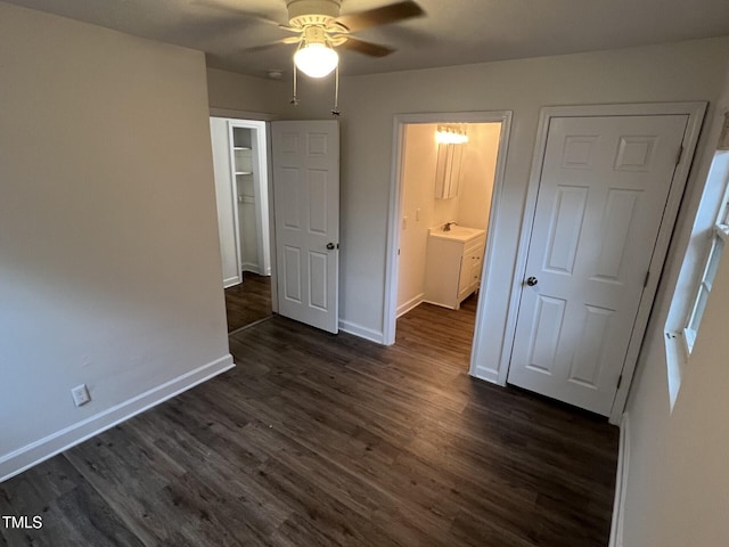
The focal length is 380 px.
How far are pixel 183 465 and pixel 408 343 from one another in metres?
2.12

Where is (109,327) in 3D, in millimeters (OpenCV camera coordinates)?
(-1580, 336, 2342)

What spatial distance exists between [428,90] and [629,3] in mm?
1419

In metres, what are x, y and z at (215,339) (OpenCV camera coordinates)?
(-1.18, 0.52, 3.00)

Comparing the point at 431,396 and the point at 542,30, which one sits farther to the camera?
the point at 431,396

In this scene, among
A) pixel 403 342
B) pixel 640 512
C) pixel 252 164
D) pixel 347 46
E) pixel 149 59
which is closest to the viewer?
pixel 640 512

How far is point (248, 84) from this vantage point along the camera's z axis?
3.25 metres

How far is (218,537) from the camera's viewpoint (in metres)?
1.76

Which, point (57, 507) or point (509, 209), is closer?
point (57, 507)

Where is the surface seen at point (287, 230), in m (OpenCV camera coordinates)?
(-0.76, -0.42, 3.74)

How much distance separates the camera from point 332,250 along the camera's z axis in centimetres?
349

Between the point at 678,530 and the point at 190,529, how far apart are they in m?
1.91

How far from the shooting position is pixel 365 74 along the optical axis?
9.93 ft

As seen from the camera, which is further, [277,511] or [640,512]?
[277,511]

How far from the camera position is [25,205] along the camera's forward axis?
1.90m

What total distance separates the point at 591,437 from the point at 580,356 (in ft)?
1.70

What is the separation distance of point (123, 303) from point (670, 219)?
3.30 meters

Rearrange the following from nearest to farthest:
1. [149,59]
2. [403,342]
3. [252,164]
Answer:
[149,59], [403,342], [252,164]

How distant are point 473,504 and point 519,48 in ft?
8.30

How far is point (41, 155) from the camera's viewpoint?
75.1 inches

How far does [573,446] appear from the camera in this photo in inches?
94.3

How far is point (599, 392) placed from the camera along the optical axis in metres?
2.60

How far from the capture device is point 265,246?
530 centimetres
